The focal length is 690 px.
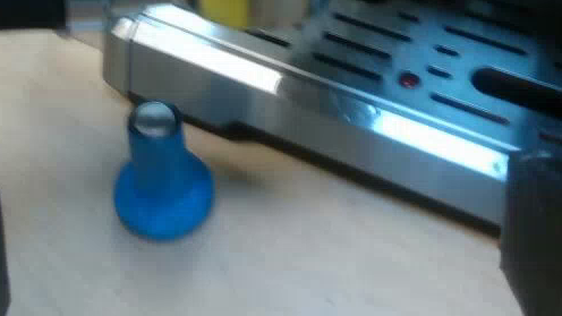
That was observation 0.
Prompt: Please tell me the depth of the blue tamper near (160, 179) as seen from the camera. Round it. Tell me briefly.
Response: Roughly 32 cm.

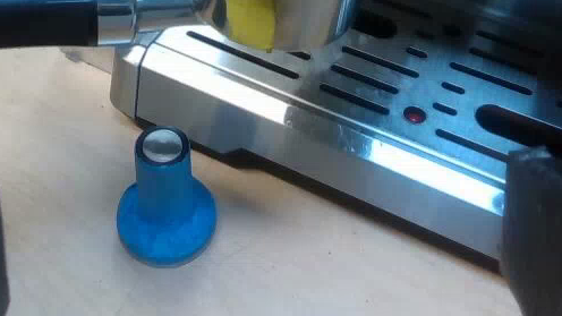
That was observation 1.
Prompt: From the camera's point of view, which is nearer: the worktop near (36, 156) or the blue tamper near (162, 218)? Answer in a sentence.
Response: The blue tamper is closest.

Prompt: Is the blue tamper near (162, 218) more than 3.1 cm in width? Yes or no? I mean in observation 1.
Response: yes

